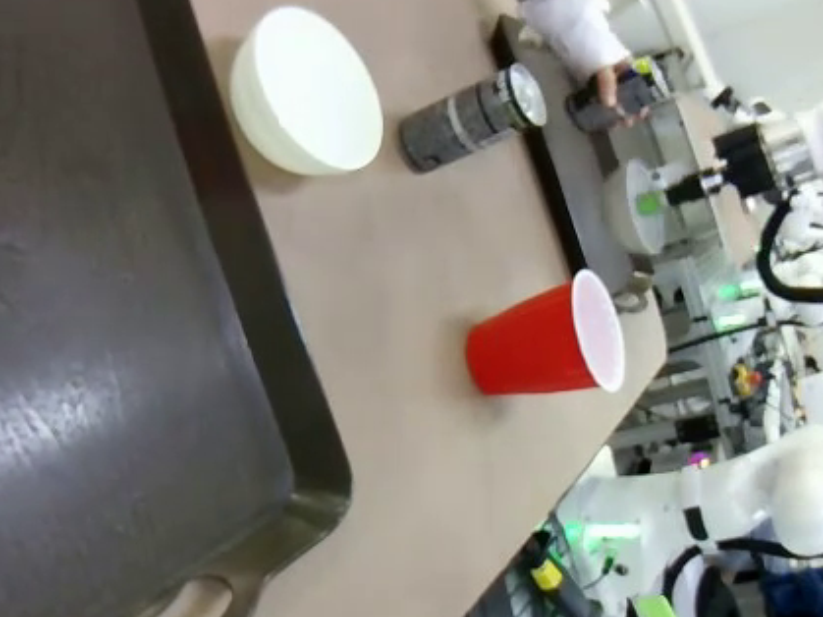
distance from camera to the can seen at (464, 116): 52.7 cm
the can seen at (464, 116) length: 12.2 cm
the red cup seen at (547, 338) size along longest axis: 13.0 cm
